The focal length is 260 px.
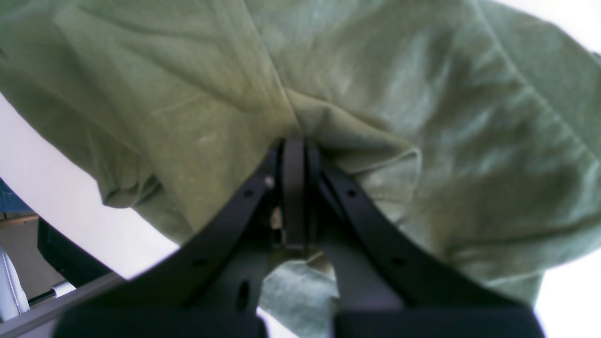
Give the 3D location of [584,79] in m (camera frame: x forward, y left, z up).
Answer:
(0.089, -0.100, 0.032)

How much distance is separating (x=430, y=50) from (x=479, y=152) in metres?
0.04

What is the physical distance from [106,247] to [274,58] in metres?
0.20

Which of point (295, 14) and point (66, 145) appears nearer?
point (295, 14)

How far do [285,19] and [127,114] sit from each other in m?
0.09

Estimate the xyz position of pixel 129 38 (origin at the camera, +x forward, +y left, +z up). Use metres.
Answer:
(0.128, 0.086, 0.066)

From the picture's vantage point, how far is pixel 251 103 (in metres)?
0.12

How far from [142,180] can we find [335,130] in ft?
0.39

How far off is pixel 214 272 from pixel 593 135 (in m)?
0.13

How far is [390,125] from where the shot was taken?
4.29 inches

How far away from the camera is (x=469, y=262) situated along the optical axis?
0.356ft

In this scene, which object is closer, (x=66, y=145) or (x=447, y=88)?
(x=447, y=88)

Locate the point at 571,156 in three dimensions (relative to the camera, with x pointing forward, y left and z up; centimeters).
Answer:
(9.3, -9.9, 0.5)

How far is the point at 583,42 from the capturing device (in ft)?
0.31

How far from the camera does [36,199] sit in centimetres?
22.3

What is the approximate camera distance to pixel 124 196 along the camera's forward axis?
6.20 inches

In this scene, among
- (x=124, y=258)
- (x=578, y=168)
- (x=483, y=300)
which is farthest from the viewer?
(x=124, y=258)

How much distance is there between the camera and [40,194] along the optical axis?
0.22m

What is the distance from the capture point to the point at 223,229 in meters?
0.07

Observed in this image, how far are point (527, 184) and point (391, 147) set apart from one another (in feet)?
0.18

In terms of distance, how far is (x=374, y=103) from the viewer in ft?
0.35

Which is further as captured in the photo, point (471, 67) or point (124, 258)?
point (124, 258)

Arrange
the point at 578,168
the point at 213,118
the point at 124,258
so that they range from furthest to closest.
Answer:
the point at 124,258 → the point at 213,118 → the point at 578,168
